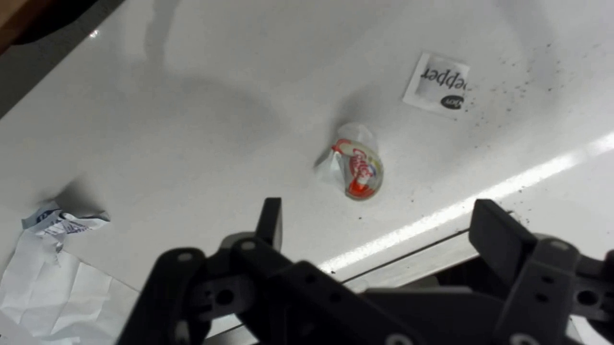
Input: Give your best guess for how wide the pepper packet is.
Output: About 2.8 centimeters.
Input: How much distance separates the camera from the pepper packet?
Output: About 17.5 centimeters.
